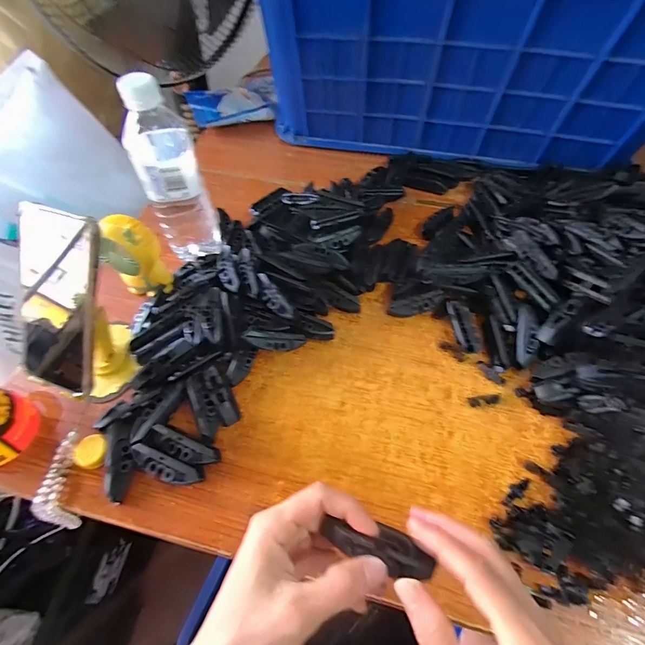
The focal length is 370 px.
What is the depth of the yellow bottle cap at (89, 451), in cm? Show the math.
Endpoints: (92, 434), (92, 470)
Physical size ≈ 3.4 cm
Size in pixels = 470 - 434 = 36 px
Distance = focal length · physical size / size in pixels = 370 · 3.4 / 36 = 34.9 cm
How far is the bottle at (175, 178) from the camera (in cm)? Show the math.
Endpoints: (127, 74), (207, 255)
Physical size ≈ 22.8 cm
Size in pixels = √((207 - 127)² + (255 - 74)²) = 198 px
Distance = focal length · physical size / size in pixels = 370 · 22.8 / 198 = 42.6 cm
